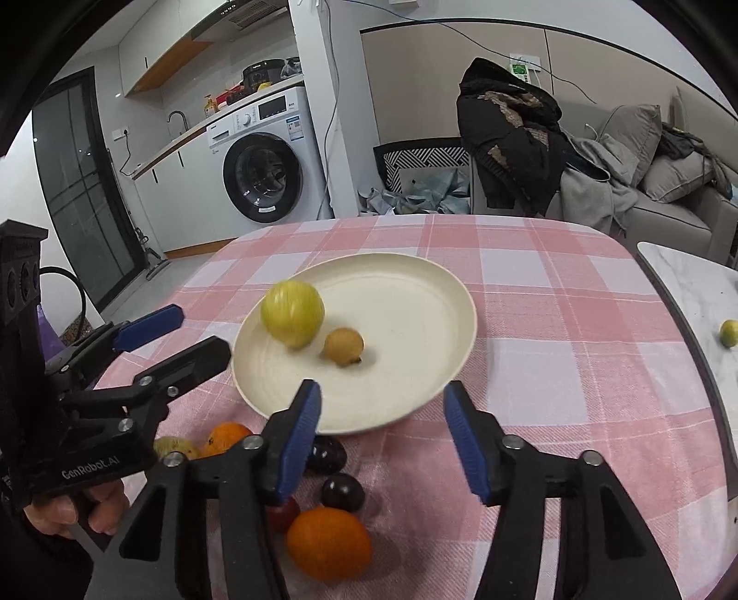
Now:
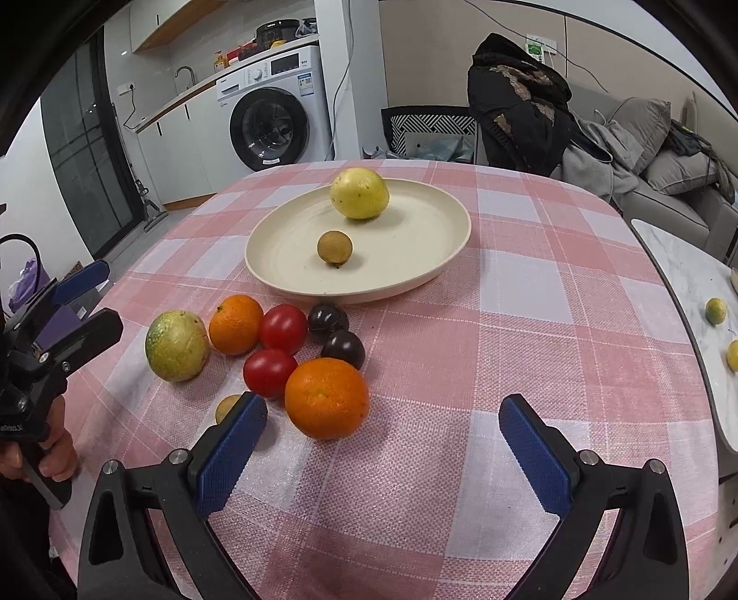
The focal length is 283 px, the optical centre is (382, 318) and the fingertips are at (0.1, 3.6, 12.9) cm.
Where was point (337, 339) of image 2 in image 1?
[335, 483]
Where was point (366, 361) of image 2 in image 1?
[368, 495]
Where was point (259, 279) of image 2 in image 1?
[249, 403]
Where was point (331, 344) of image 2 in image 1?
[329, 487]
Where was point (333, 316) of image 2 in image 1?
[329, 454]
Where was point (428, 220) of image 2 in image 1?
[429, 306]
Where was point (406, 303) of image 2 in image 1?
[407, 423]
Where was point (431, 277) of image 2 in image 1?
[435, 393]
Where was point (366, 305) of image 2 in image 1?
[364, 433]
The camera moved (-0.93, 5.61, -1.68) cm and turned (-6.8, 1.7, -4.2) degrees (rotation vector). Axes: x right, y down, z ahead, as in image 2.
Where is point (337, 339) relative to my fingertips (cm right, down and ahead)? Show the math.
In image 1: (335, 483)
Lens distortion: too large to triangulate
Estimated depth ≈ 14.8 cm
Right of the camera = (x - centre x) × depth / focal length = (337 - 382) × 14.8 / 283 = -2.4 cm
Down from the camera = (y - centre y) × depth / focal length = (339 - 318) × 14.8 / 283 = 1.1 cm
From the fingertips = (right, down, depth) - fingertips = (-2.4, 1.1, 14.8) - (0.1, 3.6, 12.9) = (-2.5, -2.5, 1.9) cm
Between the fingers? no
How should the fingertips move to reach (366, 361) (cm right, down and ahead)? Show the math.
In image 1: (368, 495)
Lens distortion: too large to triangulate
Estimated depth ≈ 16.3 cm
Right of the camera = (x - centre x) × depth / focal length = (366 - 382) × 16.3 / 283 = -0.9 cm
Down from the camera = (y - centre y) × depth / focal length = (361 - 318) × 16.3 / 283 = 2.5 cm
From the fingertips = (right, down, depth) - fingertips = (-0.9, 2.5, 16.3) - (0.1, 3.6, 12.9) = (-1.0, -1.1, 3.4) cm
Between the fingers? no
